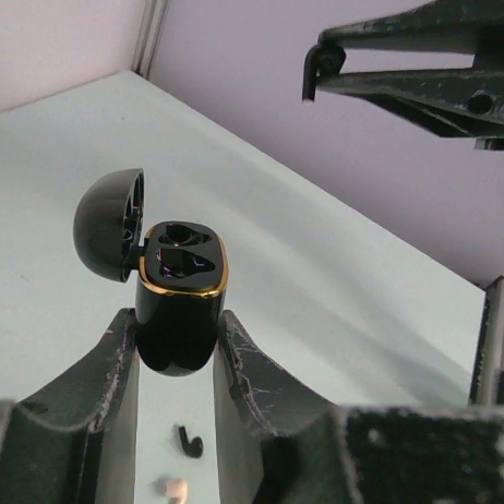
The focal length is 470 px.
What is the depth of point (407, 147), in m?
0.731
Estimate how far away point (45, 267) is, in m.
0.495
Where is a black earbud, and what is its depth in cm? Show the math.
Location: (179, 256)
Endpoints: (106, 176), (212, 350)
Apparent size = √((212 − 106)² + (350 − 176)²) = 204 px
Real size ≈ 5.5 cm
Distance = focal length × real size / apparent size = 470 × 5.5 / 204 = 12.7 cm
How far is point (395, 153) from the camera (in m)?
0.743
